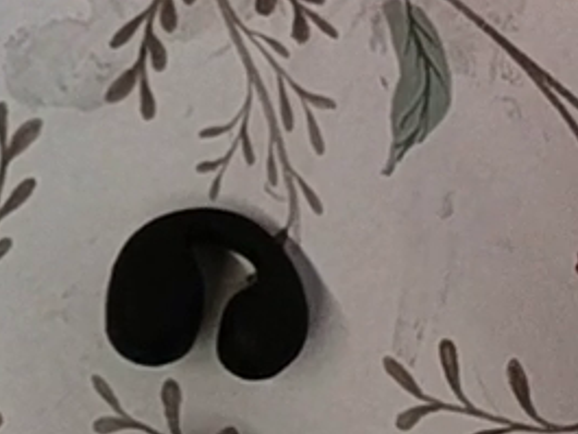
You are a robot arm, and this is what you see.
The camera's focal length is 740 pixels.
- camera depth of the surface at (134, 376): 101 mm
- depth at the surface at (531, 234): 107 mm
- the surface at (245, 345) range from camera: 94 mm
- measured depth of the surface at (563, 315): 106 mm
